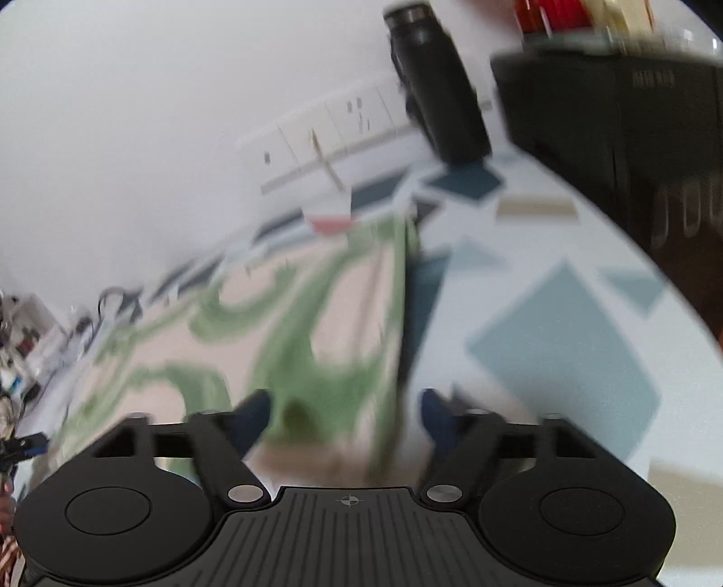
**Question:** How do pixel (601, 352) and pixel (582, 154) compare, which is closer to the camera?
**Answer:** pixel (601, 352)

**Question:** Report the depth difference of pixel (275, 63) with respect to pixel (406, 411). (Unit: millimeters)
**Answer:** 240 mm

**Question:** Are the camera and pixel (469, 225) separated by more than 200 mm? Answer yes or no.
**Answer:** yes

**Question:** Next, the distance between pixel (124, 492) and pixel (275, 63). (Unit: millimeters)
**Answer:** 594 mm

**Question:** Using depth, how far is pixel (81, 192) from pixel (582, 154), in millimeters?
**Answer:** 930 mm

